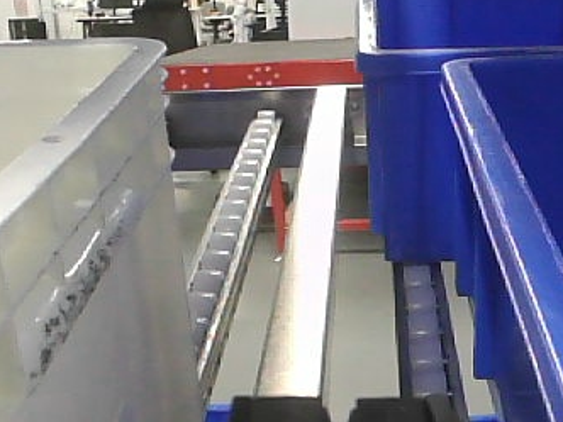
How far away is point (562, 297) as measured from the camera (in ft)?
0.84

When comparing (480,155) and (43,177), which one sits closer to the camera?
(43,177)

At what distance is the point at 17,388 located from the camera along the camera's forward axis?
21.2 centimetres

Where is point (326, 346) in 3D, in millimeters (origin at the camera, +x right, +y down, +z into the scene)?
(26, 79, 485)

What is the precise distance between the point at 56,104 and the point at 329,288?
0.21 meters

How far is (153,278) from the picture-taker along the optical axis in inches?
14.00

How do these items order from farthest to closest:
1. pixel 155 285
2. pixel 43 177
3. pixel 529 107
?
pixel 529 107, pixel 155 285, pixel 43 177

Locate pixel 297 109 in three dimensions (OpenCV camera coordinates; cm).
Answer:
(2.1, -13.4, 110.9)

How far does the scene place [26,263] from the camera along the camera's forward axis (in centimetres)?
22.6

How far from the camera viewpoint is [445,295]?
2.048ft

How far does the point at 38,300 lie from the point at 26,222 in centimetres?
2.1

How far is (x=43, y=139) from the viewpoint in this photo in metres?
0.27

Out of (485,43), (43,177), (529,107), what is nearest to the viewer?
(43,177)

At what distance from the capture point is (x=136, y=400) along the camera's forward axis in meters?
0.33

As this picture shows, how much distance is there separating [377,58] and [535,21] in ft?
1.59

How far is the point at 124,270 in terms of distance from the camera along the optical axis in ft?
1.04

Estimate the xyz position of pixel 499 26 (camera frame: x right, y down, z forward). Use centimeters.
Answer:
(26.7, -22.7, 102.6)

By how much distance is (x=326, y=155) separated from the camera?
844 mm

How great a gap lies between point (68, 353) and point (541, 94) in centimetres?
40.7

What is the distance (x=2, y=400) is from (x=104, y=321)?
85mm

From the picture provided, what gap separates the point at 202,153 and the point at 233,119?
67 mm

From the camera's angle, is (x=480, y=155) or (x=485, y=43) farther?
(x=485, y=43)
